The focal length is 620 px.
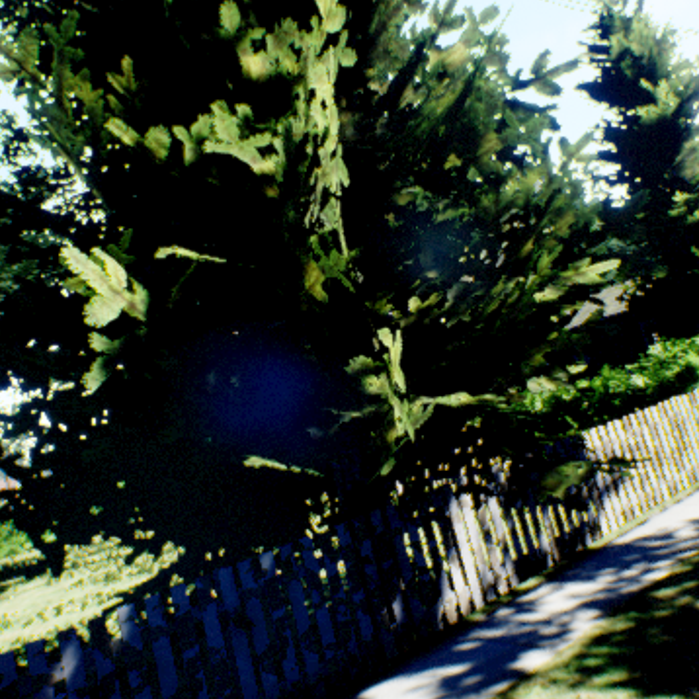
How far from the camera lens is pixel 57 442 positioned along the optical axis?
5781 millimetres

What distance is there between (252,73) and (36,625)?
1124cm

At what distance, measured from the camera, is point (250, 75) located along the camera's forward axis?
226 inches

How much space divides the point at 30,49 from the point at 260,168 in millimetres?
1858

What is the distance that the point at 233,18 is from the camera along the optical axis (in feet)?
17.4

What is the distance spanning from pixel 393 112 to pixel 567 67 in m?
1.90

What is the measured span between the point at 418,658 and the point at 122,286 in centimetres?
391

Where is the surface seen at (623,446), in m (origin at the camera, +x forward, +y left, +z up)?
(8.40, -3.70, -1.27)

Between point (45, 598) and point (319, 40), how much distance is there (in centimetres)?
1484

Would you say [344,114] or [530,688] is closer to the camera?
[530,688]

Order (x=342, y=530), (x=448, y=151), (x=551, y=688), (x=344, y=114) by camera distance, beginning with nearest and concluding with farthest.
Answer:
(x=551, y=688), (x=448, y=151), (x=342, y=530), (x=344, y=114)

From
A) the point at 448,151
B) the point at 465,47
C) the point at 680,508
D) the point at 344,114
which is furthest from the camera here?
the point at 680,508

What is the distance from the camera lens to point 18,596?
55.7 feet

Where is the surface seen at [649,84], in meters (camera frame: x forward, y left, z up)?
(29.32, -14.60, 12.94)

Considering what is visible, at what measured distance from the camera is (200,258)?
14.8 ft

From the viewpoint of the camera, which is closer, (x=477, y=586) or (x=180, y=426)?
(x=180, y=426)

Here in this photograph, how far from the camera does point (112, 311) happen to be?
4.18 metres

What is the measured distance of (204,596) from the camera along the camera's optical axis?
4.96 metres

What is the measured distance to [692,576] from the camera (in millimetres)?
5567

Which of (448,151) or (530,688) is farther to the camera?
(448,151)

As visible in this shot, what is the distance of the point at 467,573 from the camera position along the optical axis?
21.1 ft

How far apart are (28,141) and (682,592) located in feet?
62.0

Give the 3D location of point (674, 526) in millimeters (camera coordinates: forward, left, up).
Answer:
(7213, -3740, -2005)
